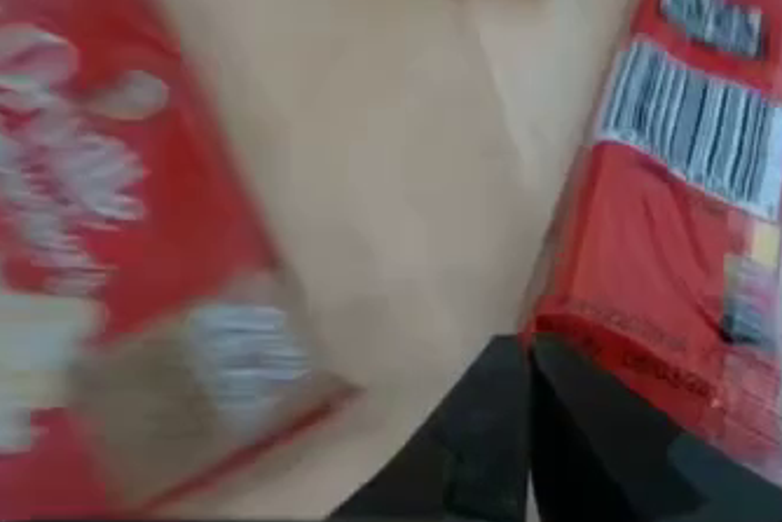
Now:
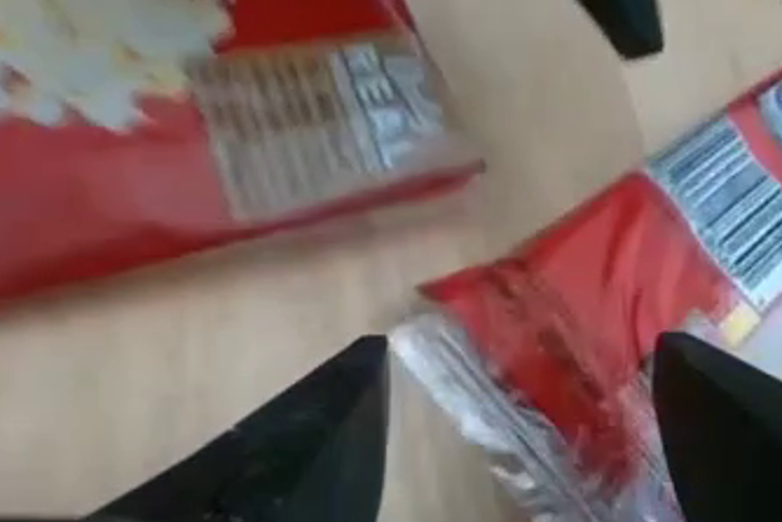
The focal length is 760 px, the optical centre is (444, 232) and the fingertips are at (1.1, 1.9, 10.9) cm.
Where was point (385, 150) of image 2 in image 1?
[247, 409]
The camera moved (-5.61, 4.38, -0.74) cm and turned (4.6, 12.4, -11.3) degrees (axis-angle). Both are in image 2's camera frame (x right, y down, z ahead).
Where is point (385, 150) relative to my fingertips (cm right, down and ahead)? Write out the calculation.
In image 1: (247, 409)
Lens distortion: small
With the camera's turn undone = (247, 409) rotated by (-4.6, -12.4, 11.3) degrees = (10, 429)
Parallax in x = 10 - 385 = -375 px
Pixels from centre = 10 - 444 = -434 px
Depth = (focal length * move right - pixels from centre * move ahead) / parallax = (760 * (-5.61) - (-434) * (-0.74)) / (-375) = (-4263.6 - 321.16) / (-375) = -4584.76 / (-375) = 12.2 cm
Right of the camera = (x - centre x) * depth / focal length = (385 - 444) * 12.2 / 760 = -0.9 cm
Down from the camera = (y - centre y) * depth / focal length = (150 - 232) * 12.2 / 760 = -1.3 cm
Offset = (right, down, depth) - fingertips = (-0.9, -1.3, 12.2) - (1.1, 1.9, 10.9) = (-2.0, -3.2, 1.3) cm
Would closing now pinch that exact spot? no
